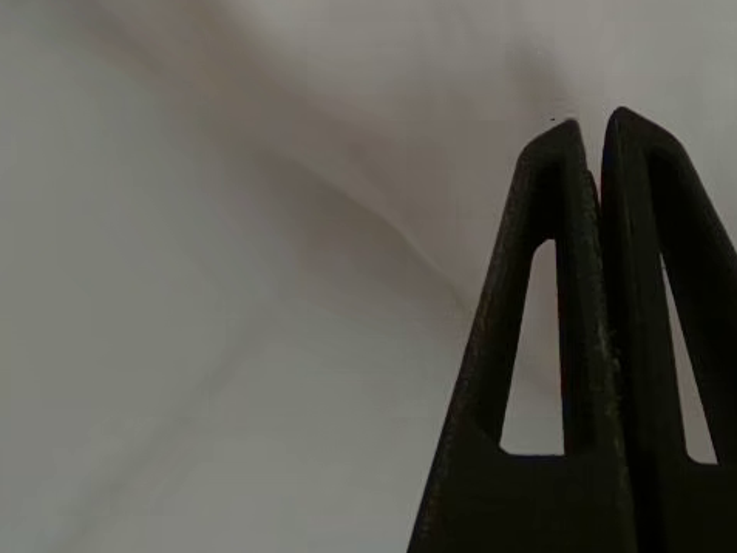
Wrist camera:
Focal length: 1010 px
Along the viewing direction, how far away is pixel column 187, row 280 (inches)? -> Around 9.7 inches.
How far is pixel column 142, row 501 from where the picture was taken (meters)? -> Around 0.233 meters.
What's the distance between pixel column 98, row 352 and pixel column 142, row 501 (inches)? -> Around 1.4 inches.
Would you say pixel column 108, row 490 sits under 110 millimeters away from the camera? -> No.
